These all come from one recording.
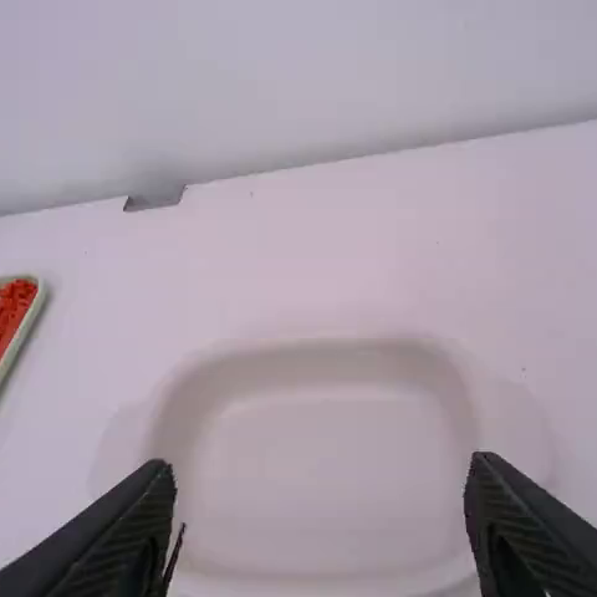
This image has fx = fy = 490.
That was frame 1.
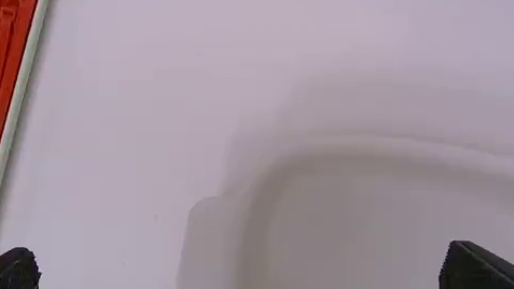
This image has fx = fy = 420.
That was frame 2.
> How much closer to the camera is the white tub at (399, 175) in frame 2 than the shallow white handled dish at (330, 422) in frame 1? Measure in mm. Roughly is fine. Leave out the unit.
53
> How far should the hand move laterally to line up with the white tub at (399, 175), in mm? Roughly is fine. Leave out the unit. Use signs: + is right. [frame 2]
+94
